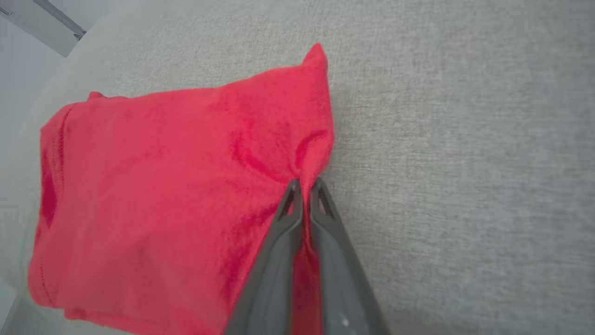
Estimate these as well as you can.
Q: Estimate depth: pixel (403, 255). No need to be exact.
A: 0.10 m
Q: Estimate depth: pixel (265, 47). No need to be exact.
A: 0.18 m
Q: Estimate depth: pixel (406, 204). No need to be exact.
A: 0.11 m
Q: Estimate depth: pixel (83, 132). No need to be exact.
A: 0.16 m
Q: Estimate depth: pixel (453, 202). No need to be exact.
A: 0.10 m
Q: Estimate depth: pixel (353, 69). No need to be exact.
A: 0.14 m
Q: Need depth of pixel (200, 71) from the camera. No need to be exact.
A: 0.20 m
